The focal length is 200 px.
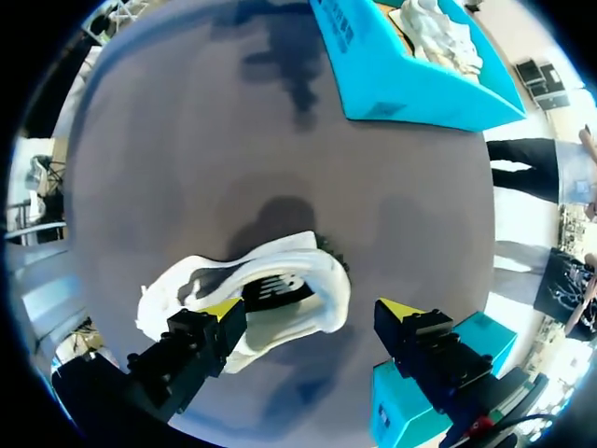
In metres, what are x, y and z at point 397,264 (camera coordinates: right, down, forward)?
(0.125, 0.051, 0.263)

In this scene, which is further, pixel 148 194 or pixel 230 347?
pixel 148 194

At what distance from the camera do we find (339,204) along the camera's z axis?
24.3 cm

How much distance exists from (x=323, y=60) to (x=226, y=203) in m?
0.254

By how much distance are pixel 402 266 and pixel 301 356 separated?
0.680 feet

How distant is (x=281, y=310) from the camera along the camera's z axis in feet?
0.671

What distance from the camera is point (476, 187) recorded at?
27.3 centimetres

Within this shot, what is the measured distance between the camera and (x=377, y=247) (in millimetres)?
256

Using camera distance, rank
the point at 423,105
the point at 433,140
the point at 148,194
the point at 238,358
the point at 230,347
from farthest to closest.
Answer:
1. the point at 433,140
2. the point at 148,194
3. the point at 423,105
4. the point at 238,358
5. the point at 230,347

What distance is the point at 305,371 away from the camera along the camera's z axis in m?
0.267

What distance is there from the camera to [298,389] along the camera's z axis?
0.890 feet

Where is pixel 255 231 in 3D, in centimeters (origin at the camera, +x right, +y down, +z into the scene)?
(-6.9, 0.2, 23.3)

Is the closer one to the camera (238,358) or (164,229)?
(238,358)

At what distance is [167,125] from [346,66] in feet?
0.846

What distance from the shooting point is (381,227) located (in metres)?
0.253

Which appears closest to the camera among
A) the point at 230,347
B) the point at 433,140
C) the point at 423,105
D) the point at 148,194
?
the point at 230,347

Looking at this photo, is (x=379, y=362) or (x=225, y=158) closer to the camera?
(x=225, y=158)

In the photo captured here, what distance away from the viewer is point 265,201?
231 millimetres

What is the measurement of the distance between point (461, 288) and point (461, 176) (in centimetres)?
21.5

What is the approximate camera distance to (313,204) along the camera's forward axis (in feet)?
0.782

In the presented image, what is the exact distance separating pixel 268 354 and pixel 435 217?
1.099ft

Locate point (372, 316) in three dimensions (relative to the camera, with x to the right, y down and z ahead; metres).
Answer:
(0.093, 0.133, 0.268)

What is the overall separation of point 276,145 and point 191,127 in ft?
0.416
